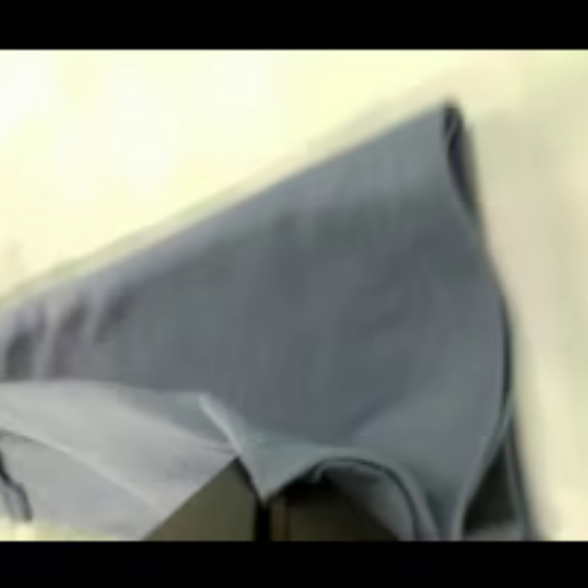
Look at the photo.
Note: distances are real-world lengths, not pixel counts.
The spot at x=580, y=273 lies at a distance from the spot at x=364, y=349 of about eight centimetres.
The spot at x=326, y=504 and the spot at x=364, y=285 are nine centimetres apart.
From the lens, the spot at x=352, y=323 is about twenty-three centimetres away.
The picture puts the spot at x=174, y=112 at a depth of twenty-eight centimetres.
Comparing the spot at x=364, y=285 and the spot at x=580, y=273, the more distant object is the spot at x=364, y=285.
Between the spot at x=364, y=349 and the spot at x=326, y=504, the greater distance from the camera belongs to the spot at x=364, y=349.
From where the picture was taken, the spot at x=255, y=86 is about twenty-four centimetres away.
